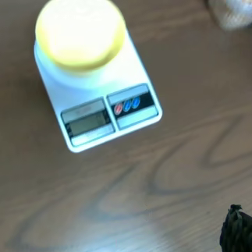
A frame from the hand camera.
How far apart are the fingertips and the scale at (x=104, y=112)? The scale at (x=104, y=112) is 11.4 in away.
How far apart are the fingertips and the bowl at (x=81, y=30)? The bowl at (x=81, y=30) is 13.3 in away.
